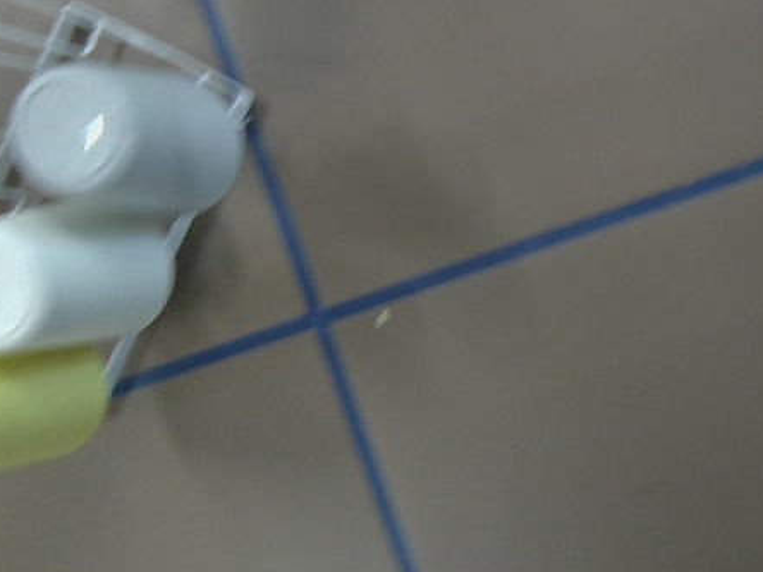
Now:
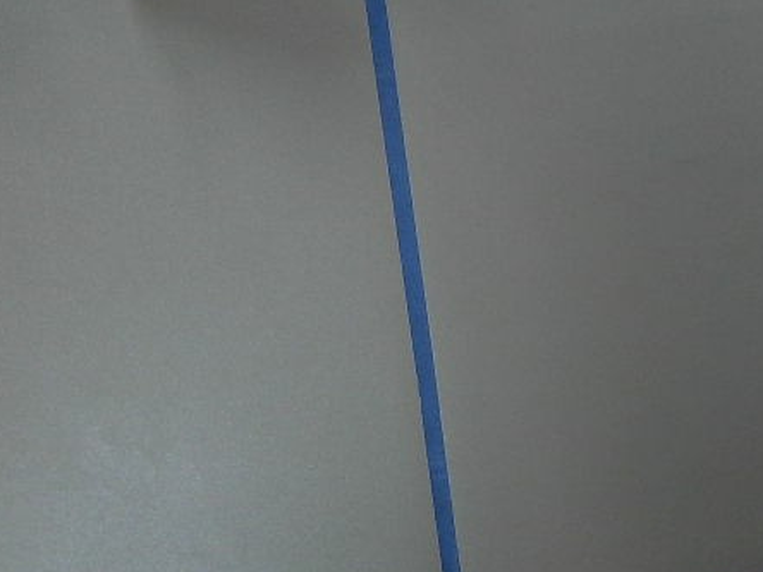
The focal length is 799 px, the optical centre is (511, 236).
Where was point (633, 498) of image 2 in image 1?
out of view
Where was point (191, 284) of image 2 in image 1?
out of view
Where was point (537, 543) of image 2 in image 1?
out of view
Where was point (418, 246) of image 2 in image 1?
out of view
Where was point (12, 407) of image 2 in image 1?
out of view
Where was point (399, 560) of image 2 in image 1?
out of view
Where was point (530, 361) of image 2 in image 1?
out of view
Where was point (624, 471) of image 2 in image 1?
out of view
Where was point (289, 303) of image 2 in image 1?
out of view
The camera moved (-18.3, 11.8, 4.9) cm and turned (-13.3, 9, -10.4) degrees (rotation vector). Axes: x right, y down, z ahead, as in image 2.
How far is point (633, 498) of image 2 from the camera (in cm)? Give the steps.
Same point in image 1: out of view, so can't triangulate
Estimated depth ≈ 44.1 cm
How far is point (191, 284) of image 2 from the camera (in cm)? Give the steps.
Same point in image 1: out of view, so can't triangulate
Estimated depth ≈ 41.3 cm
